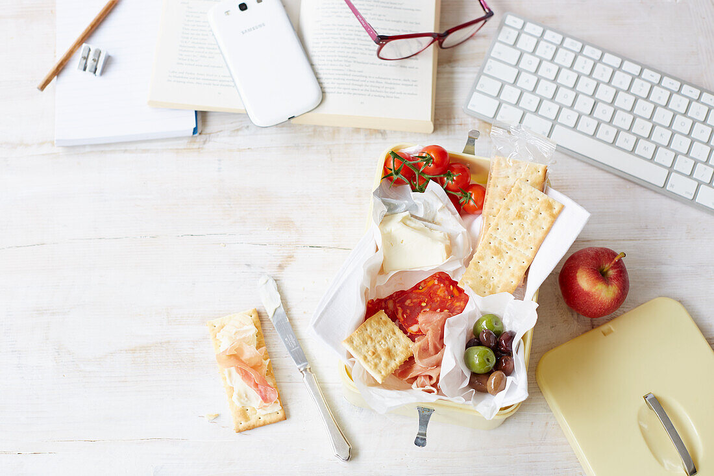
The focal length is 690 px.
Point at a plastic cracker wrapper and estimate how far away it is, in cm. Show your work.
Position in the image: (515, 165)
Edges: (480, 234), (532, 133)
Size in the image = √((532 - 480)² + (234 - 133)²) = 114 px
Real size ≈ 9.1 cm
Depth = focal length × real size / size in the image = 690 × 9.1 / 114 = 55.1 cm
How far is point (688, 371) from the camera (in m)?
0.590
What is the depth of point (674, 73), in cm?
65.4
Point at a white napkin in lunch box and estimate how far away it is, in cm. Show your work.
Position in the image: (377, 285)
Edges: (323, 341), (589, 217)
Size in the image = √((589 - 323)² + (341 - 217)²) = 293 px
Real size ≈ 22.7 cm
Depth = focal length × real size / size in the image = 690 × 22.7 / 293 = 53.5 cm
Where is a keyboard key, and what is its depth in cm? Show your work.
Position in the image: (609, 156)
Edges: (553, 132), (666, 178)
Size in the image = √((666 - 553)² + (178 - 132)²) = 122 px
Real size ≈ 11.0 cm
Depth = focal length × real size / size in the image = 690 × 11.0 / 122 = 62.2 cm
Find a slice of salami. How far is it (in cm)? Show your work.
Position in the image: (420, 302)
Edges: (365, 318), (463, 290)
Size in the image = √((463 - 365)² + (318 - 290)²) = 102 px
Real size ≈ 8.3 cm
Depth = focal length × real size / size in the image = 690 × 8.3 / 102 = 56.1 cm
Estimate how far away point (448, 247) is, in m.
0.545
